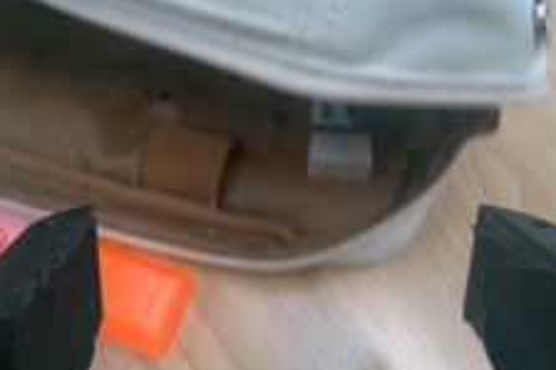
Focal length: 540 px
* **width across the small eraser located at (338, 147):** 0.7 in
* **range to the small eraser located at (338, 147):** 6.0 in
